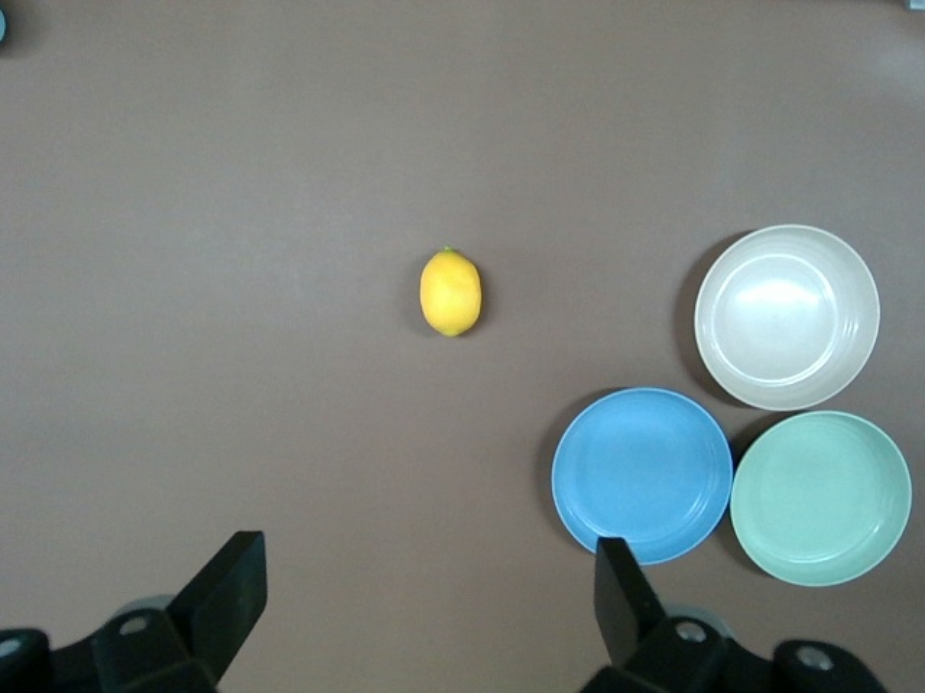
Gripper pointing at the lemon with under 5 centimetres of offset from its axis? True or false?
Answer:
False.
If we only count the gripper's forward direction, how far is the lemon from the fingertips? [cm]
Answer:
Approx. 40.2 centimetres.
